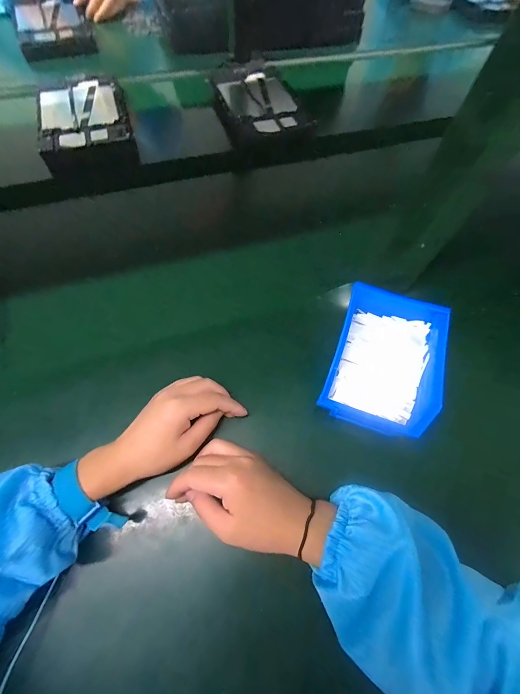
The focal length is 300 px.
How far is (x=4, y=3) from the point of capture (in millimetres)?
718

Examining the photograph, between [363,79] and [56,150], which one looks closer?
[56,150]

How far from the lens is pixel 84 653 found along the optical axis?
266mm

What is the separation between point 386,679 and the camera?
0.226m

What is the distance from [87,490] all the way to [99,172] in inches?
21.54

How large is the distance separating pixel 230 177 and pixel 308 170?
187 mm

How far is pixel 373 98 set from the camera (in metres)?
0.861

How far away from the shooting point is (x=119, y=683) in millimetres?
263

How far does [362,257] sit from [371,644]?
0.738 meters

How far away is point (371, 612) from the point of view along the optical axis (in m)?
0.235

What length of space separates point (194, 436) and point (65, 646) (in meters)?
0.207

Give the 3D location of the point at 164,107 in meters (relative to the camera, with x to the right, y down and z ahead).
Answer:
(-0.234, -0.588, 0.739)

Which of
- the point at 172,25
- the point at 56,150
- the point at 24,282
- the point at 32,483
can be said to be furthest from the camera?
the point at 172,25

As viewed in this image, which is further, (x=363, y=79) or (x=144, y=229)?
(x=363, y=79)

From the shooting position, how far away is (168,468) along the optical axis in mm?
285

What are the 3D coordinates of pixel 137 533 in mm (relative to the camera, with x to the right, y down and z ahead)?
(-127, 193, 312)

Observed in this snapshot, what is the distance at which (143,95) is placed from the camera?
66.7cm

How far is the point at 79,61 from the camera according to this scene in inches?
26.63

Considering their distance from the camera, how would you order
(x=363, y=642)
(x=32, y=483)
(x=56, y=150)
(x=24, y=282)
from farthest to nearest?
(x=56, y=150)
(x=24, y=282)
(x=32, y=483)
(x=363, y=642)

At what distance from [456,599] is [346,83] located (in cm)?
110.2

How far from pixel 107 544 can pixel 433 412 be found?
1.128ft

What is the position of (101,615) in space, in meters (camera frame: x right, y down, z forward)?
(-0.148, 0.250, 0.281)

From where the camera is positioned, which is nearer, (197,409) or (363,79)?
(197,409)
